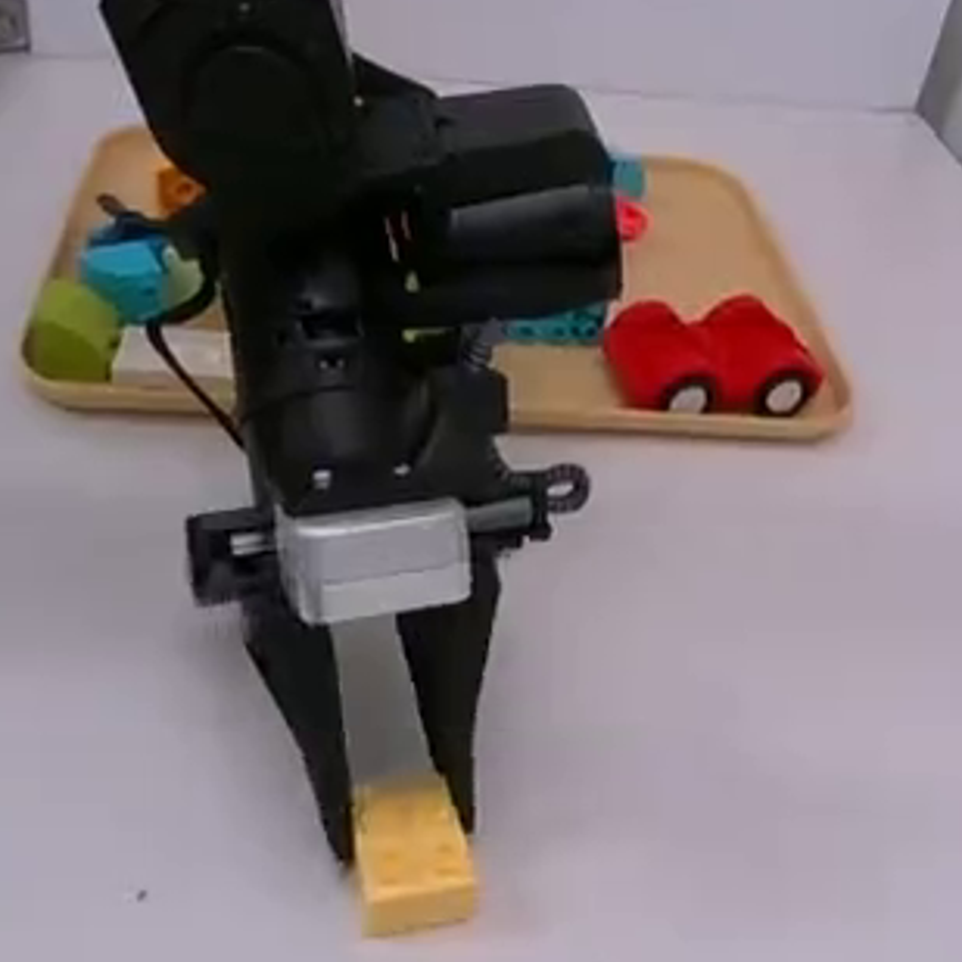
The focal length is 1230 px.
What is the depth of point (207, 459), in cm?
50.4
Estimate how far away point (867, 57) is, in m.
0.855
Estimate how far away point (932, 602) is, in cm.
47.8
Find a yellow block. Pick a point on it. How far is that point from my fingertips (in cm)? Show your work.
Where the fingertips would meet: pixel (454, 894), depth ≈ 9.5 cm
Yellow block: pixel (412, 851), depth ≈ 34.7 cm
Forward = object depth - fingertip depth = 34.7 - 9.5 = 25.2 cm
Right of the fingertips ≈ -1.0 cm
Down from the fingertips ≈ 8.0 cm
Straight-line distance = sqrt(forward^2 + right^2 + down^2) = sqrt(25.2^2 + (-1.0)^2 + 8.0^2) = 26.5 cm
